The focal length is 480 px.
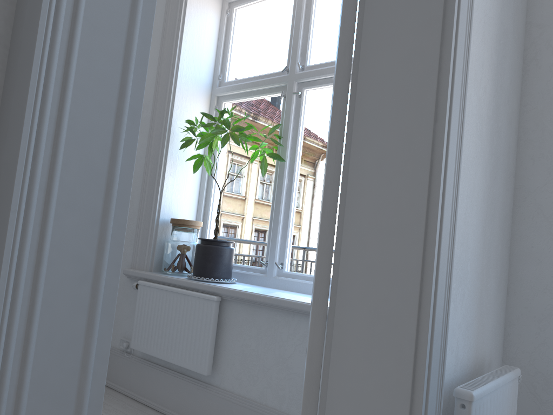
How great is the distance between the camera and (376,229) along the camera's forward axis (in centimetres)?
110

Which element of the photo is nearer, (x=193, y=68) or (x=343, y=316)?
(x=343, y=316)

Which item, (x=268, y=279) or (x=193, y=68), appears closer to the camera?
(x=268, y=279)

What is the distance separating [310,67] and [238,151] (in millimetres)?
705

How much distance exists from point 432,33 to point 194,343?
195 centimetres

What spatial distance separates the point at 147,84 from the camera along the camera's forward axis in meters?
3.20

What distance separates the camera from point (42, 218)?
0.37 meters

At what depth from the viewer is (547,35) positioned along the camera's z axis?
1683 millimetres

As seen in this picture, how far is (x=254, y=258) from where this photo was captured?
289cm

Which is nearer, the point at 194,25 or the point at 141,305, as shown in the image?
the point at 141,305

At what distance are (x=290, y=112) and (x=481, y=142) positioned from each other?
154 centimetres

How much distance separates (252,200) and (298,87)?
727 mm

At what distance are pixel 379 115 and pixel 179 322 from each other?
6.04ft

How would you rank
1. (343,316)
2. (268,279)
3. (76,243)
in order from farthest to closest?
(268,279)
(343,316)
(76,243)

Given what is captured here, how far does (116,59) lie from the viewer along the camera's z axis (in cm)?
42

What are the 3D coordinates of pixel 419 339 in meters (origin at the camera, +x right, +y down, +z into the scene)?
(0.30, 0.27, 1.01)

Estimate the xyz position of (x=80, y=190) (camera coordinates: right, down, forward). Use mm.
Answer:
(-163, -17, 398)

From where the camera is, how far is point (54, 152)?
379 millimetres

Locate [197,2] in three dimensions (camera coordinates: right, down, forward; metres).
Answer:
(-0.51, -1.36, 3.13)

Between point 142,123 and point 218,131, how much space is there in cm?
80

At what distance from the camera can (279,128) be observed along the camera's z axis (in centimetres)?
290

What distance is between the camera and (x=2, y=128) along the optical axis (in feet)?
1.26

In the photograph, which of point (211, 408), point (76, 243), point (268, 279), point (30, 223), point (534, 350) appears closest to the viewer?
point (30, 223)
